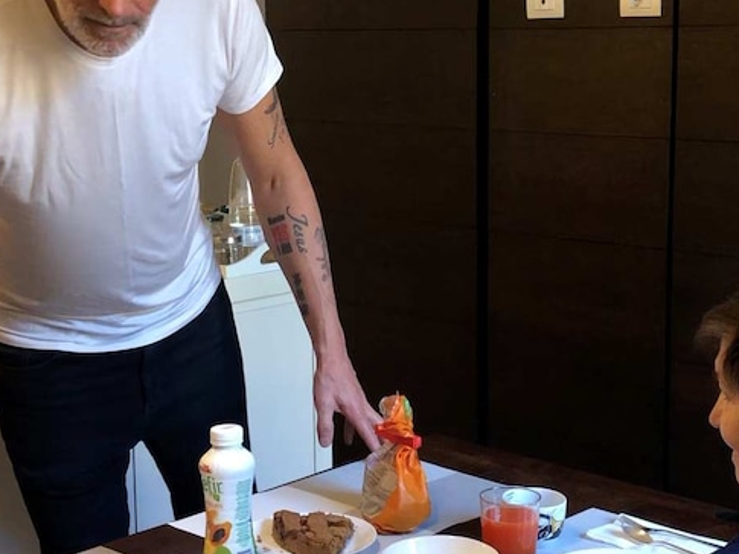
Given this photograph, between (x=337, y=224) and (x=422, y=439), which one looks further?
(x=337, y=224)

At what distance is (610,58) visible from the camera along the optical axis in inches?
140

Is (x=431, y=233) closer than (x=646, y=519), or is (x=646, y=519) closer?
(x=646, y=519)

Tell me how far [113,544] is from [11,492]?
89 cm

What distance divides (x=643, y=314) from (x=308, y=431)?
3.30ft

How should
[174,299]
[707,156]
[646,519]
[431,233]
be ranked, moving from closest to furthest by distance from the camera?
1. [646,519]
2. [174,299]
3. [707,156]
4. [431,233]

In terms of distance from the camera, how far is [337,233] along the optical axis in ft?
14.0

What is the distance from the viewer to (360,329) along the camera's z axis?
4262 millimetres

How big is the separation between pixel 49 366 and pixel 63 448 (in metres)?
0.12

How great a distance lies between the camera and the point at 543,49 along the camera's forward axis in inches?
145

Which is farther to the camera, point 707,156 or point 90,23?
point 707,156

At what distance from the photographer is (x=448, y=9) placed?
3856 mm

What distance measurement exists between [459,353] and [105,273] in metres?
2.13

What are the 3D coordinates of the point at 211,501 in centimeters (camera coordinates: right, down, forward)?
(-18, 25, 154)

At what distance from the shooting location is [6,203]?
193 centimetres

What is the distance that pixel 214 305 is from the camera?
218cm

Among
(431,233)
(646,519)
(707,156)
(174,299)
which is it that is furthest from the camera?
(431,233)

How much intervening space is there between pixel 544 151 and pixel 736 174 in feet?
1.92

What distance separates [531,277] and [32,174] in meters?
2.11

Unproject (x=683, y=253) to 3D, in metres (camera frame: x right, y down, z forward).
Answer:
(0.80, -0.06, 3.45)

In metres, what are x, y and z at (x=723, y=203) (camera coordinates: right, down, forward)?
(0.88, -0.18, 3.36)

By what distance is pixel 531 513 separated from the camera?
160cm

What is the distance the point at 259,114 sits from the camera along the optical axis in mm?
2135
